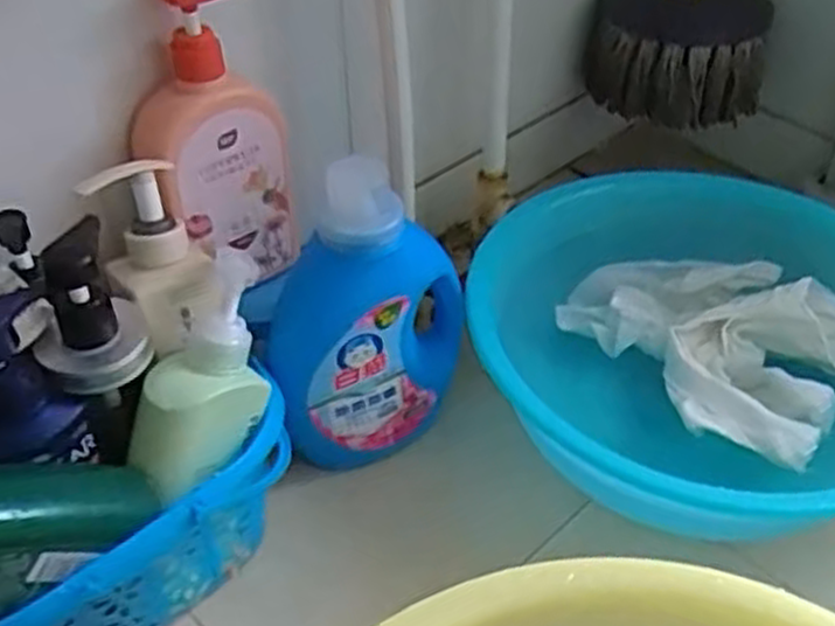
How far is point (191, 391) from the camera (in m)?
0.52
